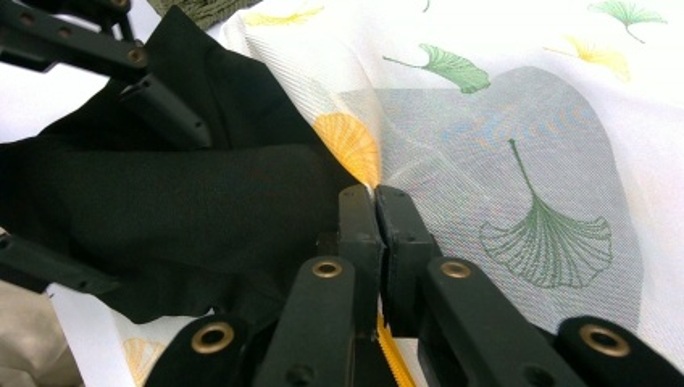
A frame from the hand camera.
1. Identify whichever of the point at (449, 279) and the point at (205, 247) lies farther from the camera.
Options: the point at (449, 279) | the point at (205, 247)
the point at (205, 247)
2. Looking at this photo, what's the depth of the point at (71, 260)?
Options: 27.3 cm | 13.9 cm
13.9 cm
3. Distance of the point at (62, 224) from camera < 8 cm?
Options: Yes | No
No
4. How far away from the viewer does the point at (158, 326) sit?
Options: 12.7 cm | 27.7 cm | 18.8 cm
18.8 cm
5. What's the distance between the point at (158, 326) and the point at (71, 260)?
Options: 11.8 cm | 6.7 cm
6.7 cm
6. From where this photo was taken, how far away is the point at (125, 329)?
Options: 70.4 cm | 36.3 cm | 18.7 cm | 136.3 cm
18.7 cm
